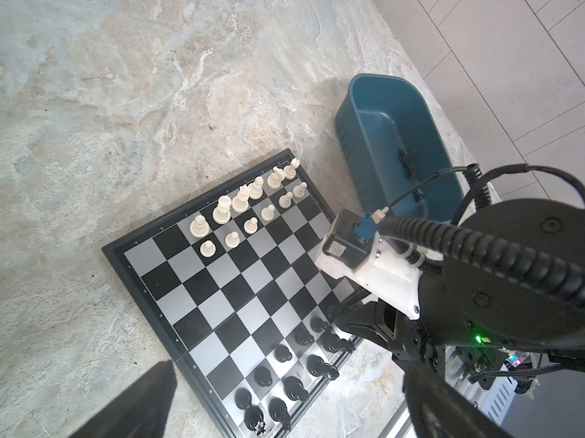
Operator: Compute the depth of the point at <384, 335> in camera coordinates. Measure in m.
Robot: It's roughly 0.202 m from the lens.
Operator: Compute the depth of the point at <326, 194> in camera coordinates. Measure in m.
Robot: It's roughly 0.382 m from the lens.
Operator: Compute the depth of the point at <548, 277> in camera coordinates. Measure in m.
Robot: It's roughly 0.089 m from the lens.
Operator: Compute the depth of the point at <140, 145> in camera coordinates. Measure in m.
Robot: It's roughly 0.301 m from the lens.
